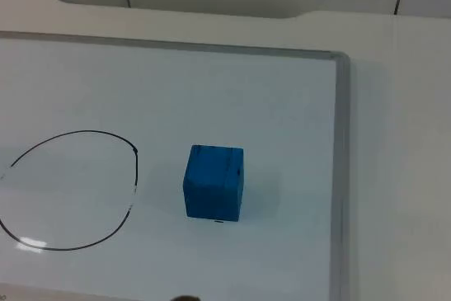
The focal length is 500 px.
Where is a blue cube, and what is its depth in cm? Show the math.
Location: (213, 181)
Edge pixels: (210, 218), (216, 147)
Apparent size = sqrt((216 - 210)^2 + (218 - 147)^2) = 71 px
True size: about 6.7 cm
Depth = focal length * true size / apparent size = 500 * 6.7 / 71 = 47.2 cm
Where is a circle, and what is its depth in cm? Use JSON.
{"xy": [63, 198], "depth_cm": 49.9}
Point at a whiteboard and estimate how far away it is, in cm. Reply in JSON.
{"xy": [145, 101], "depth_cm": 59.1}
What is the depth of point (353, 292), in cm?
42.3
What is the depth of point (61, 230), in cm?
47.2
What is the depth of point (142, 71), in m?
0.629
